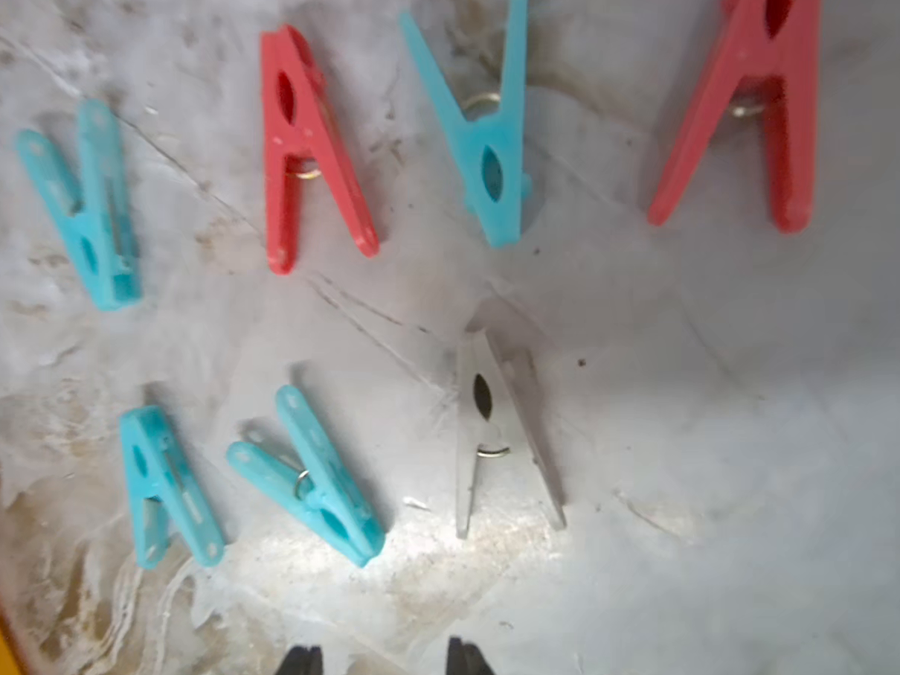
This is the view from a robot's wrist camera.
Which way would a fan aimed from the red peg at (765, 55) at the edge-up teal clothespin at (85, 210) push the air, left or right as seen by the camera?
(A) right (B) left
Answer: B
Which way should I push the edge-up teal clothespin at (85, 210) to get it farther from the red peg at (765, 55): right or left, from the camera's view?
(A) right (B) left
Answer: B
